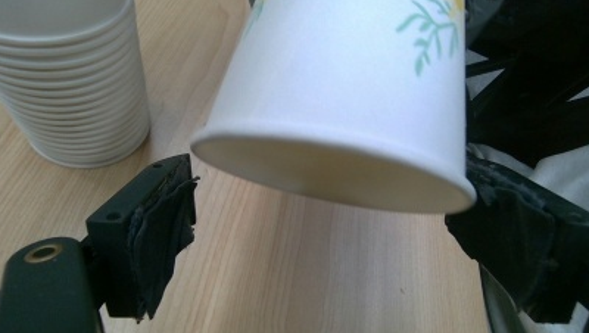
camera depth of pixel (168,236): 3.3 inches
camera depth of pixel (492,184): 3.2 inches
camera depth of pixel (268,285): 7.4 inches
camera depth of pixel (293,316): 7.2 inches
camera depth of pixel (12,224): 6.6 inches
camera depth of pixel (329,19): 2.7 inches
